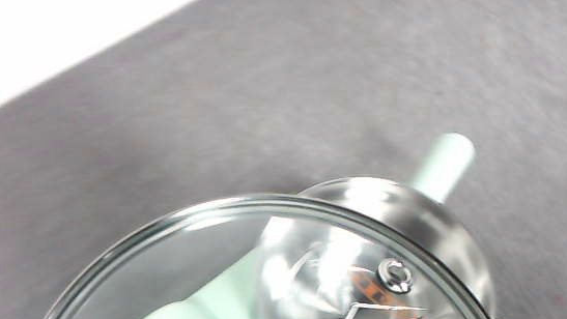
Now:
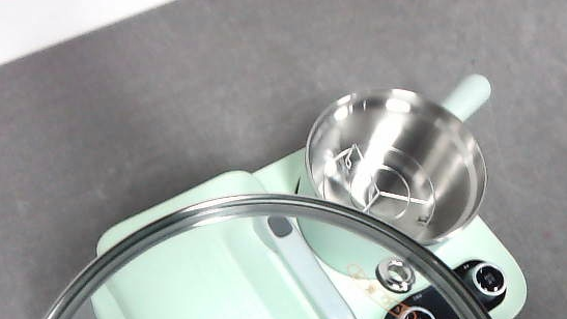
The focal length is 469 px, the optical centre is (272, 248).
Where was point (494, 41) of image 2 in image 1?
[460, 64]
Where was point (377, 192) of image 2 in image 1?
[353, 303]
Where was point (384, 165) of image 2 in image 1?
[355, 266]
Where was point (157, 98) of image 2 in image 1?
[64, 196]
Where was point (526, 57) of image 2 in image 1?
[498, 78]
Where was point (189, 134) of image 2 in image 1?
[110, 237]
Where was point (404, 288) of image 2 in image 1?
out of view
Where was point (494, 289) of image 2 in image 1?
out of view
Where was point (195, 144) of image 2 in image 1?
hidden
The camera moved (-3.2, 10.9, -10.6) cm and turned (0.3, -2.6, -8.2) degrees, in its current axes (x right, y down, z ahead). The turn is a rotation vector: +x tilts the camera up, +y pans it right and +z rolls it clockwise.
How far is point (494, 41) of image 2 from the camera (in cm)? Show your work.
Match in image 1: (460, 64)
Lens distortion: small
Without the rotation = (460, 64) rotated by (-0.3, 2.6, 8.2) degrees = (510, 94)
Disparity in y = 94 - 41 = 53 px
Pixels from centre = 94 - 248 = -154 px
Depth = (focal length · move down - pixels from centre · move ahead) / disparity = (469 · 10.9 - (-154) · (-10.6)) / 53 = (5112.1 - 1632.4) / 53 = 3479.7 / 53 = 65.7 cm
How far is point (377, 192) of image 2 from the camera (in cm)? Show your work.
Match in image 1: (353, 303)
Lens distortion: small
Without the rotation = (353, 303) rotated by (-0.3, 2.6, 8.2) degrees = (366, 319)
Disparity in y = 319 - 192 = 127 px
Pixels from centre = 319 - 248 = 71 px
Depth = (focal length · move down - pixels from centre · move ahead) / disparity = (469 · 10.9 - 71 · (-10.6)) / 127 = (5112.1 - (-752.6)) / 127 = 5864.7 / 127 = 46.2 cm
